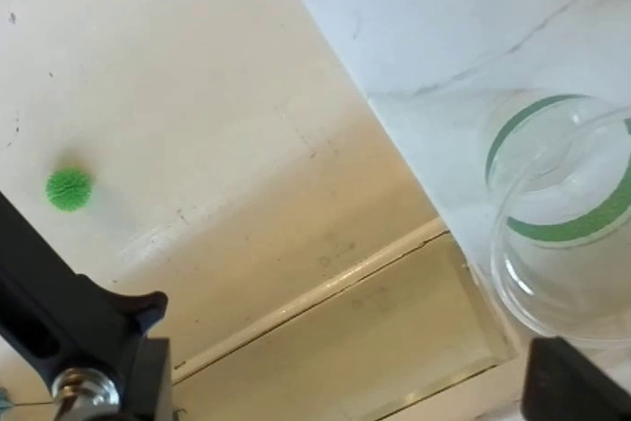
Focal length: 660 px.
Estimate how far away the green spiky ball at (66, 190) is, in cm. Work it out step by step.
Real size: about 4.3 cm
Edges: (45, 190), (91, 190)
Size in the image = 91 - 45 = 46 px
Depth = focal length * real size / size in the image = 660 * 4.3 / 46 = 61.7 cm
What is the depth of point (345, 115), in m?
0.553
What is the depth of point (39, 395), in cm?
73.9
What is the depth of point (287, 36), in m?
0.526
